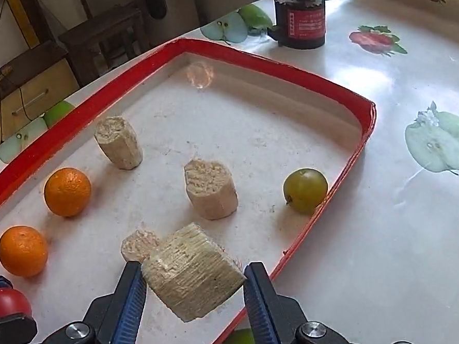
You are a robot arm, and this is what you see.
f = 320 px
**Question:** Which is at a greater distance from the camera, the green plum or the beige chunk?
**Answer:** green plum

**Question:** Which sits closer to the camera, the red-rimmed white tray or the fruit-print tablecloth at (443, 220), in this frame?
**Answer:** fruit-print tablecloth

**Question:** Estimate depth: the red tomato. I need it in cm.
**Answer:** 14.3

